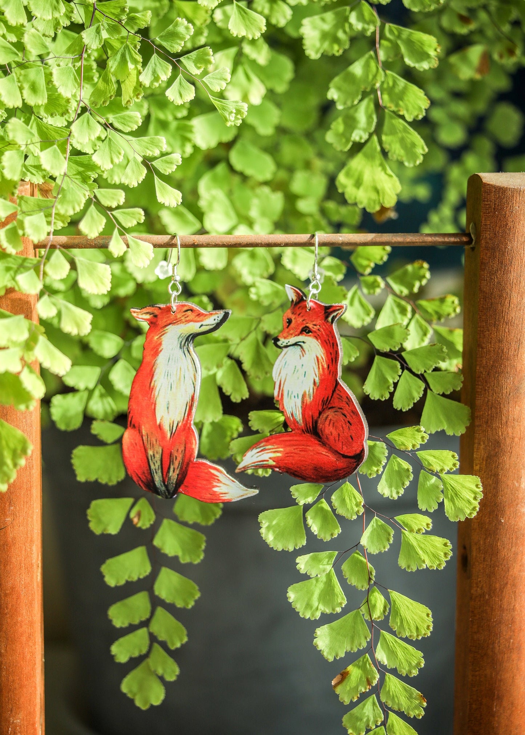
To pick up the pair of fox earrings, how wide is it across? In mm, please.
~68 mm
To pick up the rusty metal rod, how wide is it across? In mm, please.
~3 mm
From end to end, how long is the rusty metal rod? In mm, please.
~110 mm
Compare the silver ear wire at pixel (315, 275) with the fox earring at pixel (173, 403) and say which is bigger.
the fox earring
